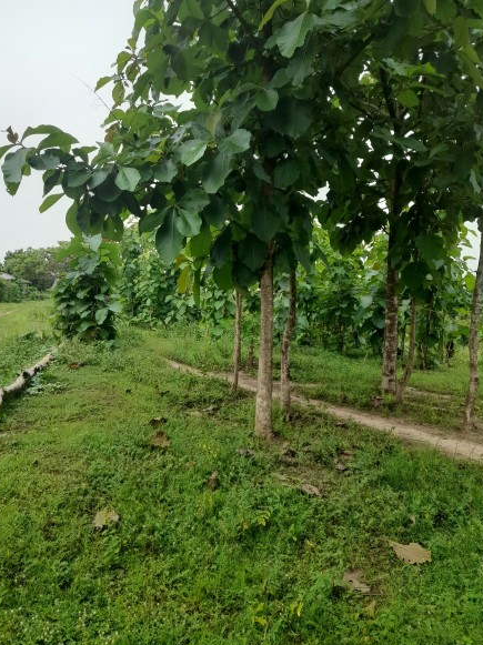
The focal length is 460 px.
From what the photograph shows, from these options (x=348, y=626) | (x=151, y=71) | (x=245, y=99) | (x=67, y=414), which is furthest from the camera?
(x=67, y=414)

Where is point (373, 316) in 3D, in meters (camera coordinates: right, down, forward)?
(2.09, -0.09, 7.32)

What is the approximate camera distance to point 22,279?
40.7 m

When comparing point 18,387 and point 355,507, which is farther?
point 18,387

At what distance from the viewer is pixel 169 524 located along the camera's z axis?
2.65m

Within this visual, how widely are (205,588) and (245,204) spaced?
2295mm

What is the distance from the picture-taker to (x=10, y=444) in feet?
11.7

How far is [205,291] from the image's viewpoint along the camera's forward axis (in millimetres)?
8007

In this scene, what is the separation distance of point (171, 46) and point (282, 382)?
287 cm

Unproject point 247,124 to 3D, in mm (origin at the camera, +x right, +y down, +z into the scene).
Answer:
(35, -1249, 2907)

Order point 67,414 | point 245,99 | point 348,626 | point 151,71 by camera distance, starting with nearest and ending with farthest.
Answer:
point 348,626 → point 245,99 → point 151,71 → point 67,414

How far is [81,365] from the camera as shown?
245 inches

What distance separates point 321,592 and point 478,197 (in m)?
3.03

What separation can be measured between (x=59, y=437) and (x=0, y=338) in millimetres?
7426

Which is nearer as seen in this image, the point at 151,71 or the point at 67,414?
the point at 151,71

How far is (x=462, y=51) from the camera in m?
2.37

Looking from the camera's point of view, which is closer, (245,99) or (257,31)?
(245,99)

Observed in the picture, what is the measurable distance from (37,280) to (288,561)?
44.7 m

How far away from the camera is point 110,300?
27.3 ft

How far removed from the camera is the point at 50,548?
245 cm

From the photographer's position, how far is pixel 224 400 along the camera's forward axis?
495cm

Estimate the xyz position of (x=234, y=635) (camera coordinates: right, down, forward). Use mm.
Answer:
(-29, 1362, 2014)

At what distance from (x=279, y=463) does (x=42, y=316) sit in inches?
507
